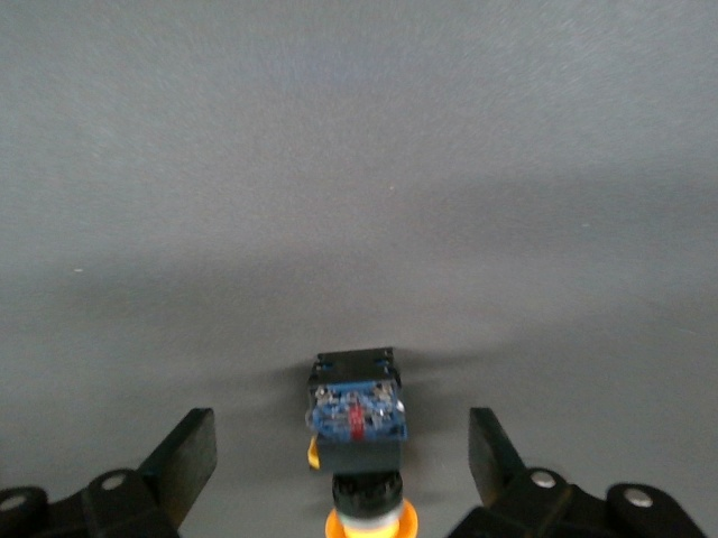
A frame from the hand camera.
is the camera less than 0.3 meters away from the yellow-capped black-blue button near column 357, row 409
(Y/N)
Y.
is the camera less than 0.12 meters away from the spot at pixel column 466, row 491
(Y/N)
N.
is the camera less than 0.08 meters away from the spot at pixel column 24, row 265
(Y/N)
N.
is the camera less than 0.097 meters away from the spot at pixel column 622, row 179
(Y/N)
N.
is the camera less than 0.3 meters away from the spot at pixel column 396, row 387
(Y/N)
Y.
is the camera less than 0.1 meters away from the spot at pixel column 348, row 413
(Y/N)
N.
